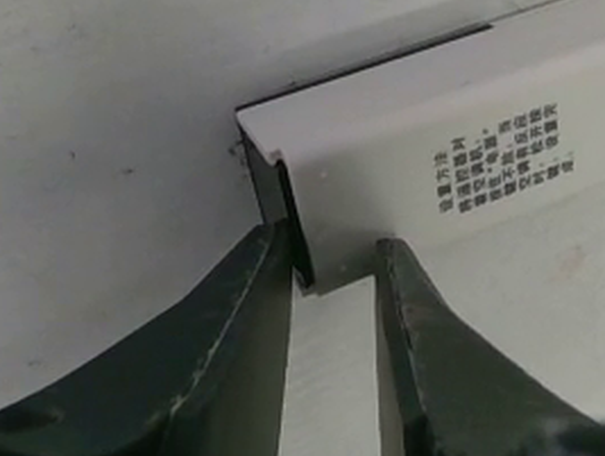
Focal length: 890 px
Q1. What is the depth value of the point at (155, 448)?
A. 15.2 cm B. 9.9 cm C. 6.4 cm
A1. C. 6.4 cm

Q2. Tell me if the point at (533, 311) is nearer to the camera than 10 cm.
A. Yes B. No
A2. B. No

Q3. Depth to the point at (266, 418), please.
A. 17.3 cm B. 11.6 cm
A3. B. 11.6 cm

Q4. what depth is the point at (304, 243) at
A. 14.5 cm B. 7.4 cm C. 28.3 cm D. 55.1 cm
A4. A. 14.5 cm

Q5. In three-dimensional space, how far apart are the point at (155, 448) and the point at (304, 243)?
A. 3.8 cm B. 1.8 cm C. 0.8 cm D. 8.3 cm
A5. D. 8.3 cm

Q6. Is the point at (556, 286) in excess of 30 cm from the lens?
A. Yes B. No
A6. B. No

